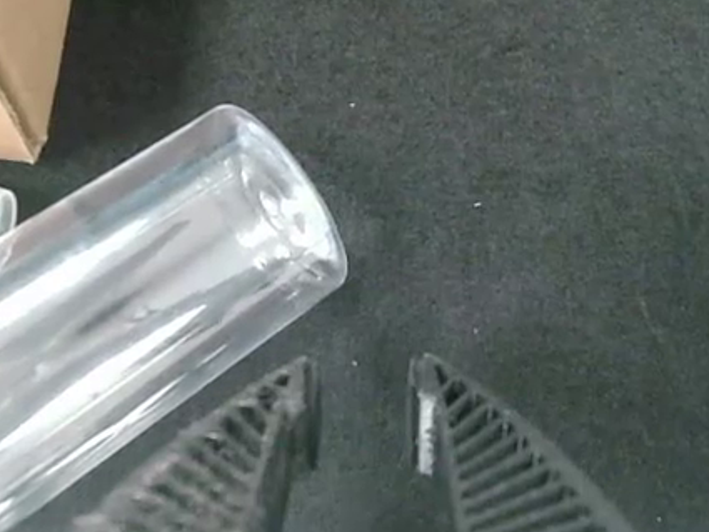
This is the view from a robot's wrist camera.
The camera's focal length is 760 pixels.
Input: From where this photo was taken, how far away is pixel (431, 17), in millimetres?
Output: 190 mm
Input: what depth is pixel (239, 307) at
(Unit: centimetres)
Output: 16 cm
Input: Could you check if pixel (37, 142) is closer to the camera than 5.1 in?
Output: no
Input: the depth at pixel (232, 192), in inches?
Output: 6 in
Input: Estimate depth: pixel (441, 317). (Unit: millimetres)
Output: 168 mm
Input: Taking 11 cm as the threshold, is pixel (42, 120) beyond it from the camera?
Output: yes
